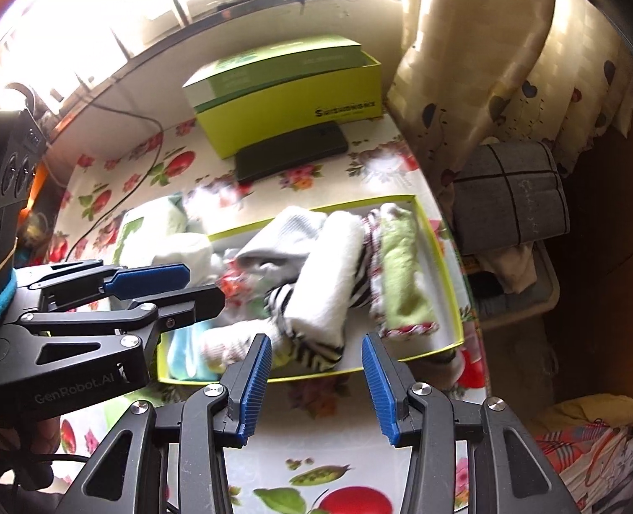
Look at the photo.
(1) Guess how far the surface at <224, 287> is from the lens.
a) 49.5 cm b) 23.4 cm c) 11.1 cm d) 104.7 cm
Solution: b) 23.4 cm
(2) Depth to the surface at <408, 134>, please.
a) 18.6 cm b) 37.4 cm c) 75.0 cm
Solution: b) 37.4 cm
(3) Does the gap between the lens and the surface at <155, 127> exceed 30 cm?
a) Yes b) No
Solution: a) Yes
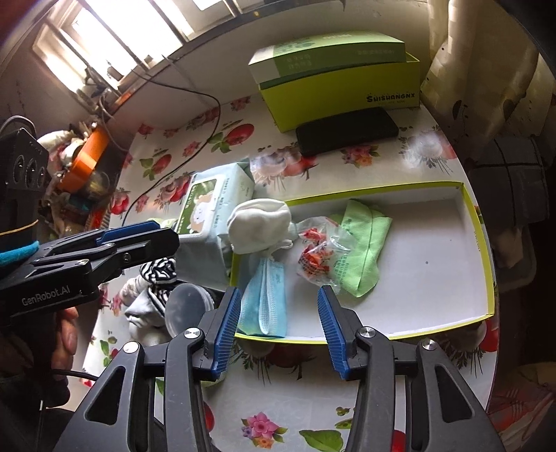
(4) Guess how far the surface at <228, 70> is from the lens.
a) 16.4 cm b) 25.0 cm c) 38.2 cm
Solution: c) 38.2 cm
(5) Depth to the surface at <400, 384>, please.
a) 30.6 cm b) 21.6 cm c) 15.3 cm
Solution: c) 15.3 cm
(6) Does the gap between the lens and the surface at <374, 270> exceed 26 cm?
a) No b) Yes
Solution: a) No
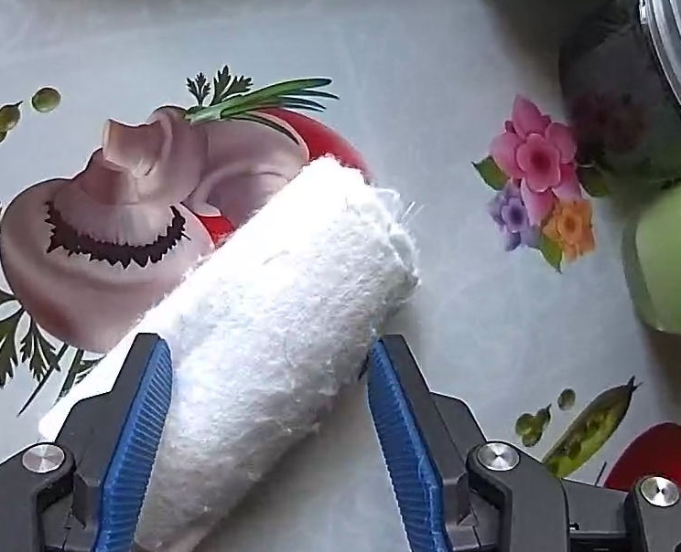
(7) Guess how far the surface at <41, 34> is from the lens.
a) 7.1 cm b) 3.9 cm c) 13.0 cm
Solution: c) 13.0 cm
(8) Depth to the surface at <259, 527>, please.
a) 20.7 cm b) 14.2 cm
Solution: b) 14.2 cm
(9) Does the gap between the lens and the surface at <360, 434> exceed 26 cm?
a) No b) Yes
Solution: a) No
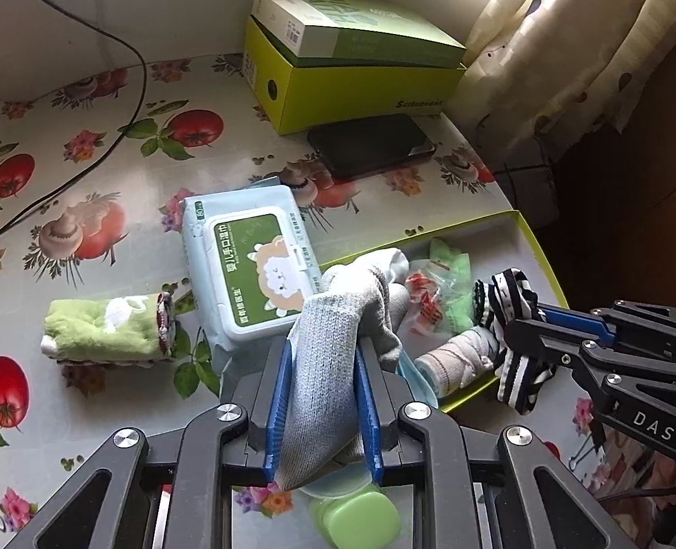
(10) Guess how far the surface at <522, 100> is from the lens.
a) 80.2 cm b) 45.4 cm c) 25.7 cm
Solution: b) 45.4 cm
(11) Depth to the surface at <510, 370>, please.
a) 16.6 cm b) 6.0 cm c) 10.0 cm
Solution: a) 16.6 cm
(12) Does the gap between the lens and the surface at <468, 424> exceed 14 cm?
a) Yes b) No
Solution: a) Yes
